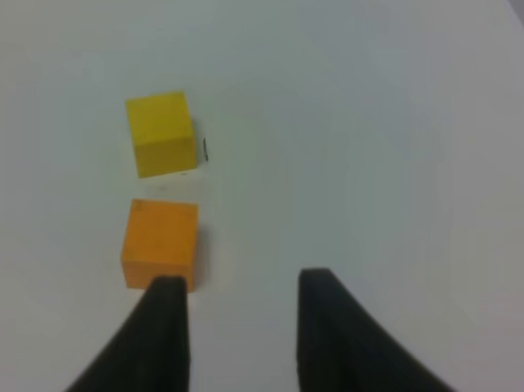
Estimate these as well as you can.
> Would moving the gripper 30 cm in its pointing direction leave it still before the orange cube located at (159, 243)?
no
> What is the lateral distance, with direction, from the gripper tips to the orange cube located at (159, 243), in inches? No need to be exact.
left 1 in
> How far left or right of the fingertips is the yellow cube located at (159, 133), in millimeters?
left 31 mm
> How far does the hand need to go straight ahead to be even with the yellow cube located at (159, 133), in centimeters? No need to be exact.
about 28 cm
